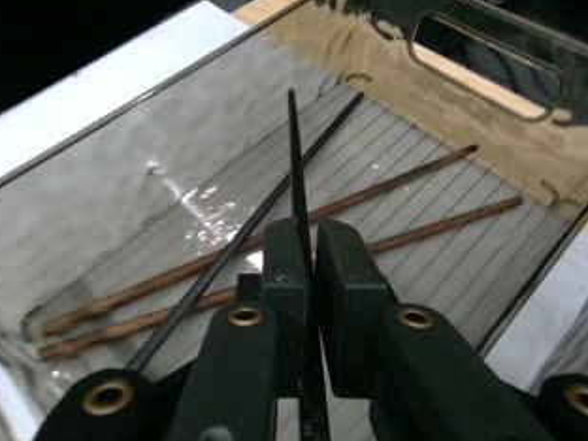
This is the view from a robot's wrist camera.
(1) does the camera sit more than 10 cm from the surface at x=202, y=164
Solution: yes
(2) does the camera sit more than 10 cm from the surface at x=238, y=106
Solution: yes
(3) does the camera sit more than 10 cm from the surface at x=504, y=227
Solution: yes
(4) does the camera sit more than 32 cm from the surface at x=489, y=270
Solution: no
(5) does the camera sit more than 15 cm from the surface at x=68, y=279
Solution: yes
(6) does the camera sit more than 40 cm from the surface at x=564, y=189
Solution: no
